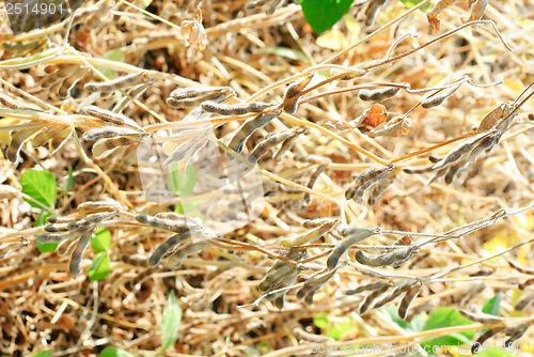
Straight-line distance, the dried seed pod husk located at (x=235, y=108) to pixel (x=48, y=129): 0.128 m.
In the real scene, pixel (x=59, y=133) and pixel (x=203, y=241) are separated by 0.121 m, point to point.
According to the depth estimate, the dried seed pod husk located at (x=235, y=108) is 0.529 m from the camera.
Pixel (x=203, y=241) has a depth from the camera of 0.562 m.
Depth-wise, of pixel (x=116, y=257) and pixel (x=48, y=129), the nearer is pixel (x=48, y=129).
